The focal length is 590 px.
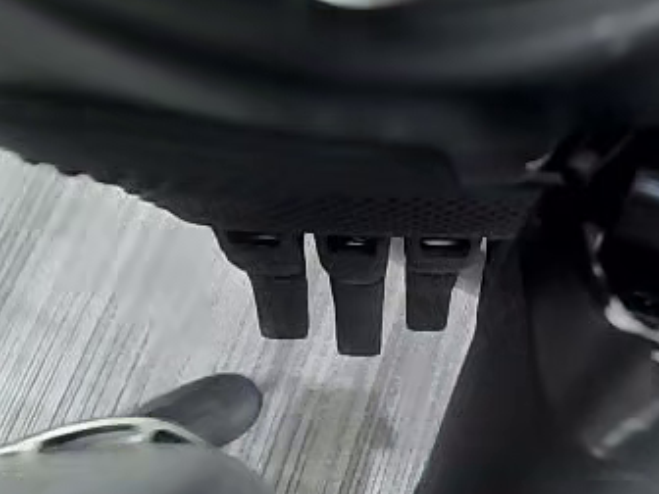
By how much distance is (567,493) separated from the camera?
6.0cm

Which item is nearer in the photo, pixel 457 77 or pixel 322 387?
pixel 457 77

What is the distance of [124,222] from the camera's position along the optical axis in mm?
642

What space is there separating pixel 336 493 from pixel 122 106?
58.8 centimetres

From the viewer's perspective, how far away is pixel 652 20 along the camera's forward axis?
0.046 metres

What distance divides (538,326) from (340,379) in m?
0.574

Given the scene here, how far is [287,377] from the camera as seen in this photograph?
2.012 feet

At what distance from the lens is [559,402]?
0.192 feet

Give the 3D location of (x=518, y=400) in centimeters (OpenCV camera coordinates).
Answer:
(2.1, 1.7, 6.3)

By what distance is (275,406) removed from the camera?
23.80 inches

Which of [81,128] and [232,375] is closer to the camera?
[81,128]

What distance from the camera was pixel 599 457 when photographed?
0.057m

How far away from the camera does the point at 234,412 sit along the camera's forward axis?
55.6cm

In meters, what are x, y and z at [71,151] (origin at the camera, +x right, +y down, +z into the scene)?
(-0.025, -0.009, 0.068)

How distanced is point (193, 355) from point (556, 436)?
57.4 centimetres

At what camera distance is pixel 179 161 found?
2.62 inches

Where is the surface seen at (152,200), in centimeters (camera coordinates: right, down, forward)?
(-2.1, -0.5, 7.9)

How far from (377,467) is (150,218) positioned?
0.342m

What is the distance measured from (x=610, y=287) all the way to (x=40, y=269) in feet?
2.099

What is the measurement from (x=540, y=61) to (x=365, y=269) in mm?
79
